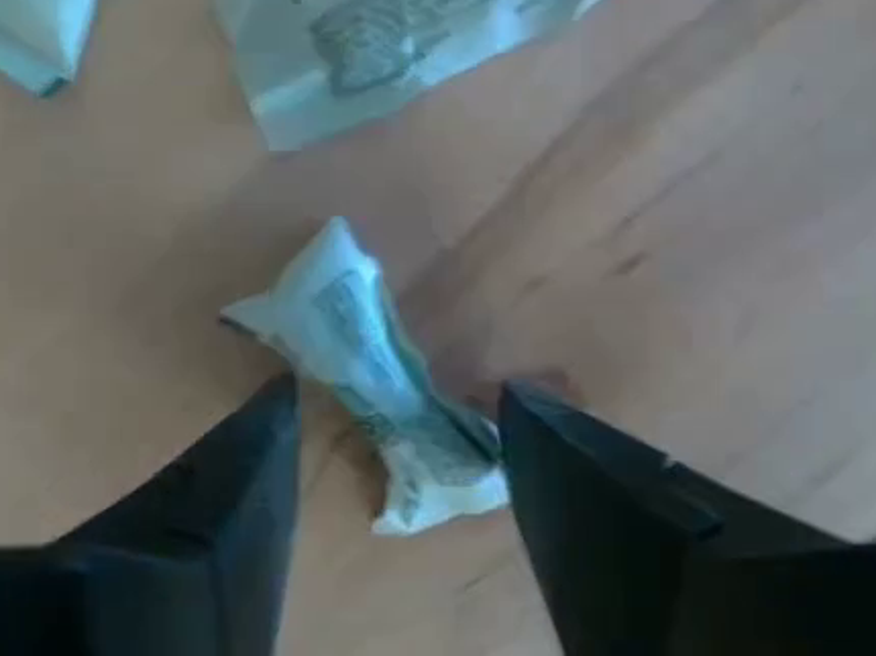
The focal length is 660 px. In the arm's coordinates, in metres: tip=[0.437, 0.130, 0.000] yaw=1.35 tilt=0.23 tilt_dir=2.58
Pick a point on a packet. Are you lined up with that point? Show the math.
Packet: pixel (375, 381)
Spot straight below the gripper: (407, 404)
Error right in the picture ~ -0.006 m
Error up in the picture ~ 0.006 m
Picture right, in the arm's axes = (cos(yaw), sin(yaw)) = (cos(1.35), sin(1.35)) = (0.219, 0.976)
Picture up, in the arm's axes = (-sin(yaw), cos(yaw)) = (-0.976, 0.219)
Move = error right * picture right + error up * picture up = -0.006 * (0.219, 0.976) + 0.006 * (-0.976, 0.219) = (-0.007, -0.005) m
Goal = tip + move = (0.437, 0.130) + (-0.007, -0.005) = (0.430, 0.125) m
Length of the move = sqrt((-0.007)**2 + (-0.005)**2) = 0.009 m
Lined up (within 0.02 m)? 0.009 < 0.02, so yes
